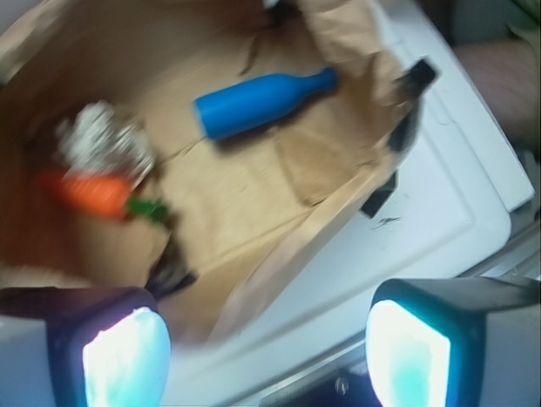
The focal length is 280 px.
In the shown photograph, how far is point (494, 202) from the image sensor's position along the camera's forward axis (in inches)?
8.16

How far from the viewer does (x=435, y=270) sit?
203 millimetres

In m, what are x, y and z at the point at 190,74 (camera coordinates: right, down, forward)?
(-0.059, -0.116, 0.240)

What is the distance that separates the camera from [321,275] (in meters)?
0.210

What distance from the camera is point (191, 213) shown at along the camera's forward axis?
0.733ft

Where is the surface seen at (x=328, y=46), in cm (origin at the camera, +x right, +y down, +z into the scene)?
(3.6, -8.1, 13.7)

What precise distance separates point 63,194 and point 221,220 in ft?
0.416

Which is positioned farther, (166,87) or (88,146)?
(166,87)

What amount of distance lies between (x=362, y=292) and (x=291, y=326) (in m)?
0.058

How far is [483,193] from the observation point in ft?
0.685

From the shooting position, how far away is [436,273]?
203 millimetres

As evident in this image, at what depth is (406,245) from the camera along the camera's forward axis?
0.208 metres

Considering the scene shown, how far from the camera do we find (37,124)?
0.214 metres

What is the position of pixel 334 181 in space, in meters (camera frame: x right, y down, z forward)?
(0.059, -0.020, 0.214)

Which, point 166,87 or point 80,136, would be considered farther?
point 166,87

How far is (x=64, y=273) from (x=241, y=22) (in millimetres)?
251

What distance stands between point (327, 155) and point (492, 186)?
135 mm

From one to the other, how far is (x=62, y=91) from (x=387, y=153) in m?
0.243

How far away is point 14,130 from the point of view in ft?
0.652

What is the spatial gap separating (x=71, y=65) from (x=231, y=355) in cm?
25.1
